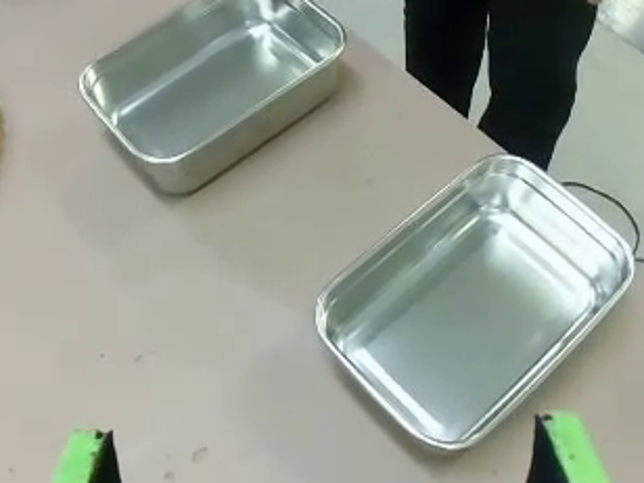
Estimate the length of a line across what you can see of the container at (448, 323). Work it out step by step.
Real size: about 13.6 cm
Edges: (402, 223), (550, 371)
Apparent size = sqrt((550 - 402)^2 + (371 - 223)^2) = 209 px
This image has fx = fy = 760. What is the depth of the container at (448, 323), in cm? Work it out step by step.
Depth = focal length * real size / apparent size = 760 * 13.6 / 209 = 49.5 cm
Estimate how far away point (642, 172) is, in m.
1.577
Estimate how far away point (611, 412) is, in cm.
44.3
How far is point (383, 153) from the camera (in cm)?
55.8
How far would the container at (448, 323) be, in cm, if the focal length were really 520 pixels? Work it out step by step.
Depth = focal length * real size / apparent size = 520 * 13.6 / 209 = 33.8 cm
